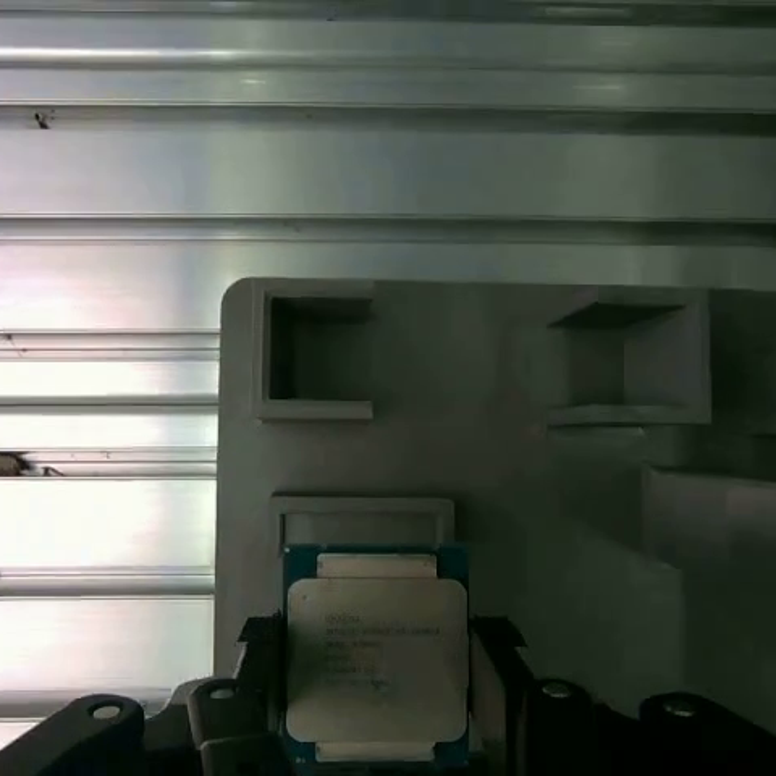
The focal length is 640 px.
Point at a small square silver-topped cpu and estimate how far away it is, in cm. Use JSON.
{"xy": [377, 686], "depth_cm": 14.4}
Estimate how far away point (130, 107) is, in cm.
22.0
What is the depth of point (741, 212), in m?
0.223
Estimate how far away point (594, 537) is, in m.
0.211
